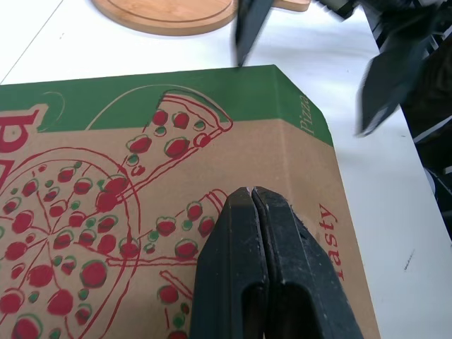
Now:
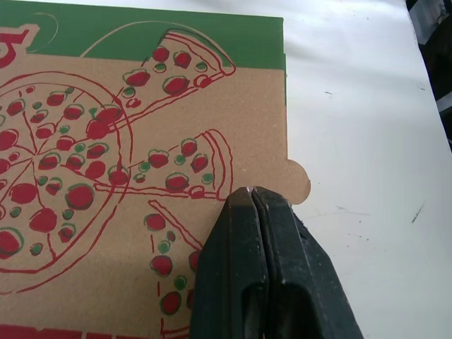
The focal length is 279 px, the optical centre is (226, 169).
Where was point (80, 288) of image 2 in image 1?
out of view
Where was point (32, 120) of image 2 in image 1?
[45, 199]
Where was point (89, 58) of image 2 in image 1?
[94, 130]
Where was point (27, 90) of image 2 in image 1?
[40, 169]
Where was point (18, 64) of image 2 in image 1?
[30, 144]
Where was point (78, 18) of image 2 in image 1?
[81, 94]
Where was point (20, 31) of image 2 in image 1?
[31, 112]
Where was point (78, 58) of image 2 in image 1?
[83, 131]
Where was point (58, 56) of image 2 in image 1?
[66, 134]
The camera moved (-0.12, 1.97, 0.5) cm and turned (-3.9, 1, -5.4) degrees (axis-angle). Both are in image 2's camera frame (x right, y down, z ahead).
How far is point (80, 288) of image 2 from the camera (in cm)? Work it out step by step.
In image 1: out of view, so can't triangulate
Depth by eye ≈ 8.8 cm
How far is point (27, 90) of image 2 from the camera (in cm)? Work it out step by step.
In image 1: (40, 169)
Lens distortion: small
Without the rotation = (40, 169) rotated by (3.9, -1, 5.4) degrees = (34, 132)
Shift in y = 132 - 90 = 42 px
Pixels from centre = 132 - 169 = -37 px
Depth = (focal length × move down - pixels from centre × move ahead) / shift = (279 × 1.97 - (-37) × 0.5) / 42 = (549.63 - (-18.5)) / 42 = 568.13 / 42 = 13.5 cm
